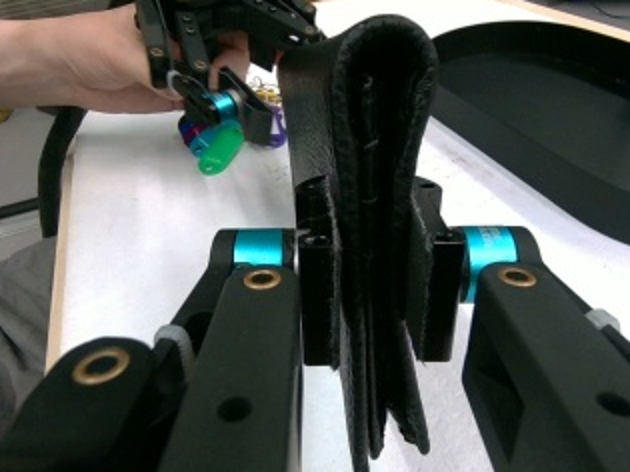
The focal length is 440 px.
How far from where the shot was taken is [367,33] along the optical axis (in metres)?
0.076

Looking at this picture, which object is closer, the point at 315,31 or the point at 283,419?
the point at 283,419

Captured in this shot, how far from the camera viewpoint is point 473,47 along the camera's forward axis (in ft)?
1.318

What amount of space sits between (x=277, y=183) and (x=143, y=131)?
0.163 meters

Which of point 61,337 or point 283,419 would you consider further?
point 61,337

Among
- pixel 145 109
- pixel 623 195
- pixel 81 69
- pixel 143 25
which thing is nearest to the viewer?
pixel 623 195

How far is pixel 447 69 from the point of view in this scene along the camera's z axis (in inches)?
15.56

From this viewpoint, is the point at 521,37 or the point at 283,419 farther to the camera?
the point at 521,37

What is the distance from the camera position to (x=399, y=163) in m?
0.084

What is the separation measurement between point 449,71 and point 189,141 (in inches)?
9.42

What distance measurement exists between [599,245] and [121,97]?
1.052 feet

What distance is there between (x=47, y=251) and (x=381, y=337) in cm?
43.1

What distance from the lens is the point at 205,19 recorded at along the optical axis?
0.252 m

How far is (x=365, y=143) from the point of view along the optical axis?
0.272ft

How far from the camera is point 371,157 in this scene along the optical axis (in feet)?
0.275

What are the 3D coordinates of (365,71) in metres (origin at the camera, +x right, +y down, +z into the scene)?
(0.010, -0.031, 0.082)

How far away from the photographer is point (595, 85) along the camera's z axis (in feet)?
1.124

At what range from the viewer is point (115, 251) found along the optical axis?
0.272 m

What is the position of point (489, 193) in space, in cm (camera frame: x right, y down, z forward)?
(10.7, -2.6, 26.3)

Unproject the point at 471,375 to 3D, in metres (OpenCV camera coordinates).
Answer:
(0.030, 0.027, 0.082)

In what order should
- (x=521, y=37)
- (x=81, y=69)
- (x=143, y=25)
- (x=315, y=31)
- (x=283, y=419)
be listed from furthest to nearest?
(x=521, y=37)
(x=81, y=69)
(x=315, y=31)
(x=143, y=25)
(x=283, y=419)

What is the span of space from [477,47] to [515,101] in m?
0.094
